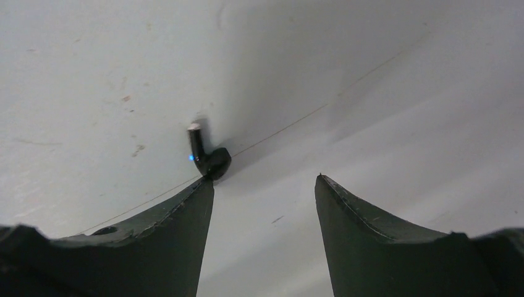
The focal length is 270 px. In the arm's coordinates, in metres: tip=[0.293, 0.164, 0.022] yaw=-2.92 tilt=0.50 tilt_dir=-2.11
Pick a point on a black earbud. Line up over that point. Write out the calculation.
Black earbud: at (213, 163)
Where the gripper would land: (257, 169)
Offset right in the picture ~ -0.025 m
Offset up in the picture ~ 0.012 m
Picture right, in the arm's axes = (cos(yaw), sin(yaw)) = (cos(-2.92), sin(-2.92)) = (-0.976, -0.220)
Picture up, in the arm's axes = (-sin(yaw), cos(yaw)) = (0.220, -0.976)
Move = offset right * picture right + offset up * picture up = -0.025 * (-0.976, -0.220) + 0.012 * (0.220, -0.976) = (0.027, -0.006) m
New position = tip + move = (0.293, 0.164) + (0.027, -0.006) = (0.320, 0.158) m
Length of the move = sqrt(0.027**2 + (-0.006)**2) = 0.028 m
Lined up to begin with (within 0.02 m)? 0.028 >= 0.02, so no
